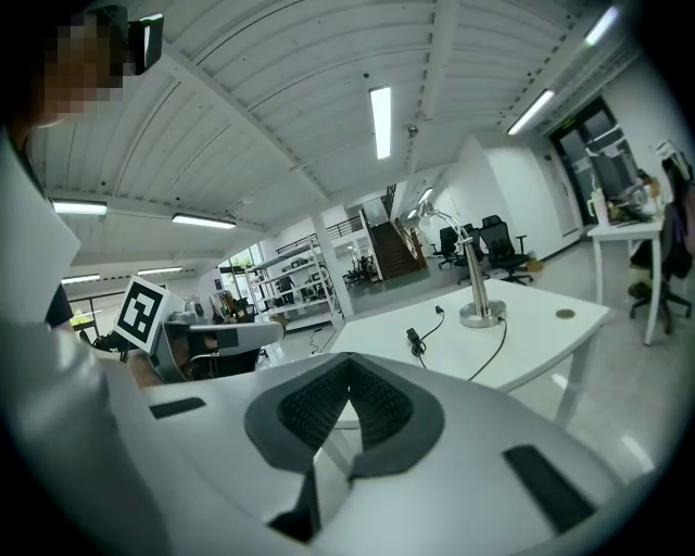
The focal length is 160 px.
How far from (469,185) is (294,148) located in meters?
3.59

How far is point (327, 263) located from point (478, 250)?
3.20m

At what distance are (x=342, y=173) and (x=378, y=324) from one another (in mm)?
3110

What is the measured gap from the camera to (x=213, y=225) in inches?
88.00

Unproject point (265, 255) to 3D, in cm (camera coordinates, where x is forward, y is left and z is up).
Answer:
(506.3, 276.4, 62.2)

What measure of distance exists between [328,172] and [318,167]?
25.7 centimetres

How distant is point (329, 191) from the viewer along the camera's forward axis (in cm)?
347.2

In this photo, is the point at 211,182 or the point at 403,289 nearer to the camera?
the point at 211,182

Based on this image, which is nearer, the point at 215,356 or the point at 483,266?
the point at 215,356

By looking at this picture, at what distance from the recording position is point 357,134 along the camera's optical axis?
1951mm

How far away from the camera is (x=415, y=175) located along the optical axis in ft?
10.64

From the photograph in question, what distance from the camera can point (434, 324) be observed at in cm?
51.8

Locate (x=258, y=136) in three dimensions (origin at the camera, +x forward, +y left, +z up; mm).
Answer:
(1333, 979, 1501)

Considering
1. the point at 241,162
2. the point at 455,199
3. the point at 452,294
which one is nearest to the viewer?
the point at 452,294

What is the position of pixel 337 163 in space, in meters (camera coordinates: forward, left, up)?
(2.551, 0.212, 1.943)

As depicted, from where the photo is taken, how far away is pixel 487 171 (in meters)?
2.25

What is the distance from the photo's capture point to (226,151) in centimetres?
143.9

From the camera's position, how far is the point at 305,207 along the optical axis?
370.4cm

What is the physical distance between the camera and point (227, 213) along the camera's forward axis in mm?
2714

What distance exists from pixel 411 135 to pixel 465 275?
295.5 centimetres

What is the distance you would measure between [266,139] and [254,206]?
6.034 ft

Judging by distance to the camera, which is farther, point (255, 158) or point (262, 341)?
point (255, 158)

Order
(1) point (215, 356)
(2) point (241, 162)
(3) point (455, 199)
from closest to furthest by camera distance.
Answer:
(1) point (215, 356)
(2) point (241, 162)
(3) point (455, 199)

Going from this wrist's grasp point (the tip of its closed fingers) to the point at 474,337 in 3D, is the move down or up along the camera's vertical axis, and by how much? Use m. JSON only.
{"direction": "down", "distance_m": 0.114}

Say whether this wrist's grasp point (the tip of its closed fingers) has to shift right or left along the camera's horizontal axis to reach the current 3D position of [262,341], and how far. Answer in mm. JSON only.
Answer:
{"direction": "left", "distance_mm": 93}

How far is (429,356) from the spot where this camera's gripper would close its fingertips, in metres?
0.38

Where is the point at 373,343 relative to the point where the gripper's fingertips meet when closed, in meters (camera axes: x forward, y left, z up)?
(0.444, -0.090, -0.191)
